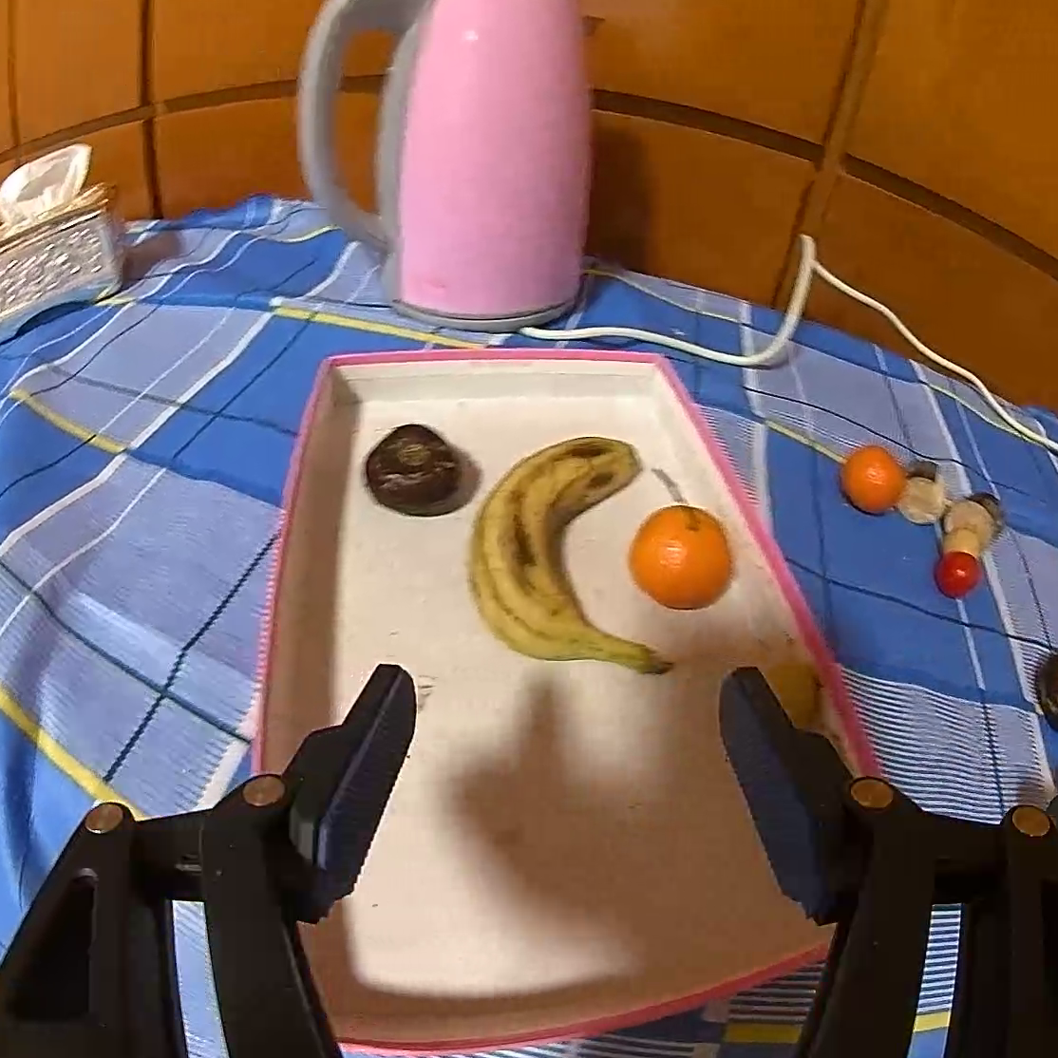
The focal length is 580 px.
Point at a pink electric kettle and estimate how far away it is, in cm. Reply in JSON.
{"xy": [482, 160], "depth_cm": 29.0}
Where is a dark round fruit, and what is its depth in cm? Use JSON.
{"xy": [414, 472], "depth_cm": 23.7}
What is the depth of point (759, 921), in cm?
14.6
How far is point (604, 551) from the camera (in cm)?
24.9
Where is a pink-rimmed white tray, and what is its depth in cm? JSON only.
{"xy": [567, 871], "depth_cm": 15.6}
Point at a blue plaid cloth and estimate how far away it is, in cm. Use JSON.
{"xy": [76, 567], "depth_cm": 19.7}
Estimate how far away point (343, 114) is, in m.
0.445
